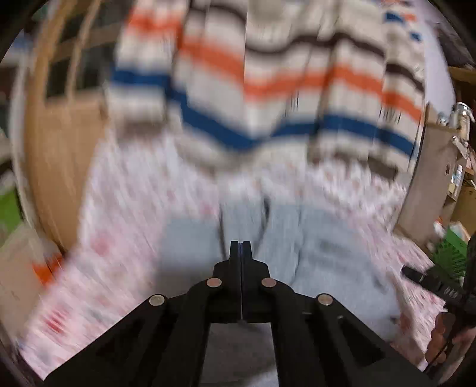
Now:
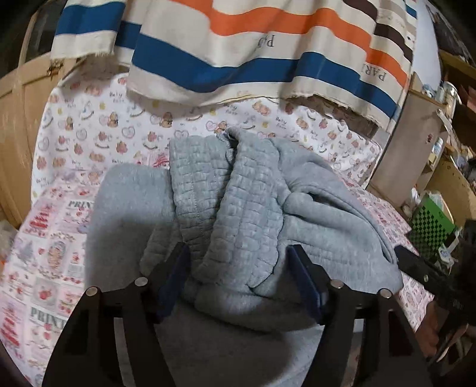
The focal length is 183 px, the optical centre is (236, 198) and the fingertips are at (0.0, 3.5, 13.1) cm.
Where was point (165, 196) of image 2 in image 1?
[217, 243]
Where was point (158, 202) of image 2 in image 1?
[211, 247]
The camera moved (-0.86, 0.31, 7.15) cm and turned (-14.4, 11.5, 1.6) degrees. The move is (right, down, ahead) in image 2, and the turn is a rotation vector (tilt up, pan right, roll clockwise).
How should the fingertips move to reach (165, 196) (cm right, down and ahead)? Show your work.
Match in image 1: (217, 243)
Lens distortion: too large to triangulate
Depth by eye ≈ 16.6 cm
Right of the camera ≈ -6.8 cm
Down from the camera ≈ -0.2 cm
Offset = (right, down, depth) − fingertips = (-6.8, -0.2, 16.6) − (0.0, 3.5, 13.1) = (-6.8, -3.7, 3.5) cm
Between the fingers? no
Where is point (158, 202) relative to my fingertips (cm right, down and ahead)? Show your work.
Match in image 1: (211, 247)
Lens distortion: too large to triangulate
Depth by eye ≈ 16.0 cm
Right of the camera ≈ -7.4 cm
Down from the camera ≈ 0.4 cm
Offset = (right, down, depth) − fingertips = (-7.4, 0.4, 16.0) − (0.0, 3.5, 13.1) = (-7.4, -3.1, 2.9) cm
Between the fingers? no
